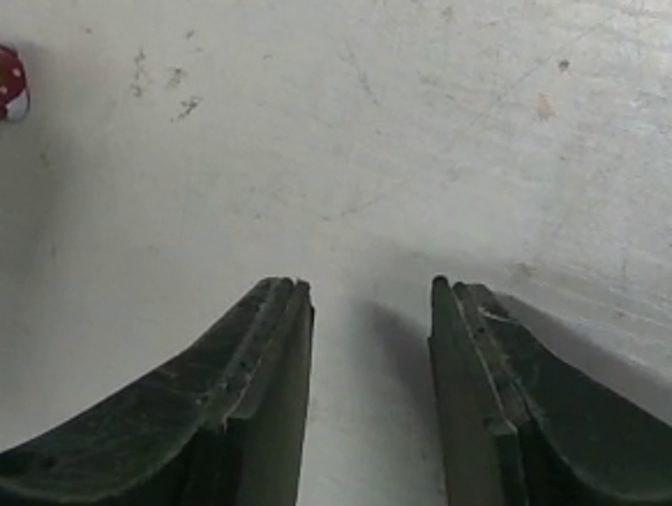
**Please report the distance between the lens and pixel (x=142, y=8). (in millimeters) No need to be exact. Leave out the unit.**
198

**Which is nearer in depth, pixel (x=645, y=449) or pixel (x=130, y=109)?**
pixel (x=645, y=449)

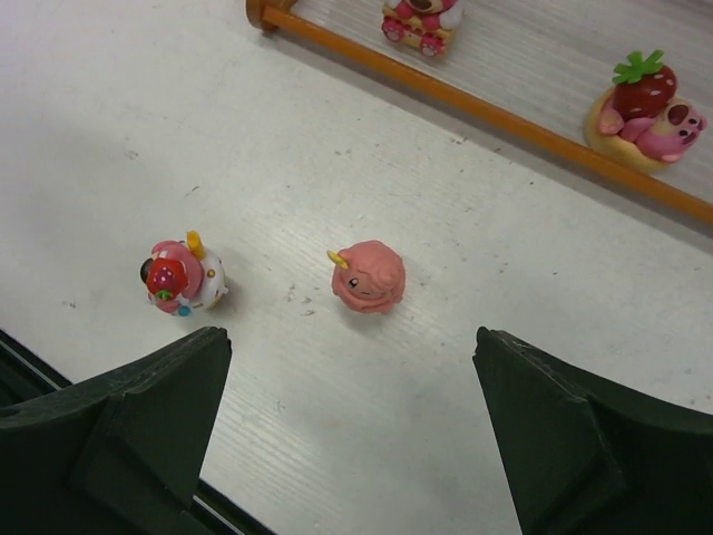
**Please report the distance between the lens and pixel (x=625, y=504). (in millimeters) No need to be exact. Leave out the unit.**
69

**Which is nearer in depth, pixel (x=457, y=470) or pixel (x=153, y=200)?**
pixel (x=457, y=470)

